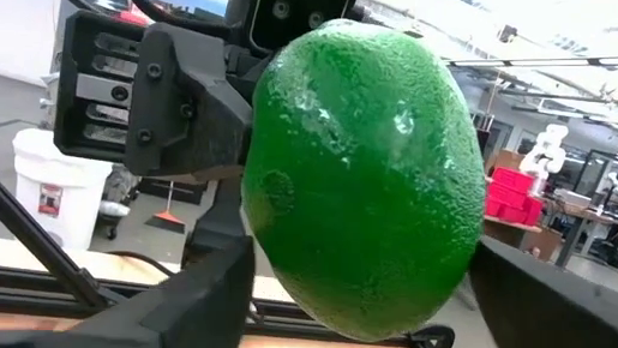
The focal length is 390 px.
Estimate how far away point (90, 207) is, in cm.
208.9
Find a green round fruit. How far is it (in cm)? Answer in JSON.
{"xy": [363, 186], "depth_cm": 8.1}
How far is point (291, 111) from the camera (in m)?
0.09
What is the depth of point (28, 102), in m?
4.41
